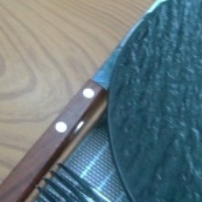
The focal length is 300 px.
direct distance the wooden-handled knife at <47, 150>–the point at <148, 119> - 61 millimetres
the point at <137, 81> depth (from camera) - 179 millimetres
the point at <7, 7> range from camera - 241 millimetres
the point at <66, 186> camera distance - 170 millimetres
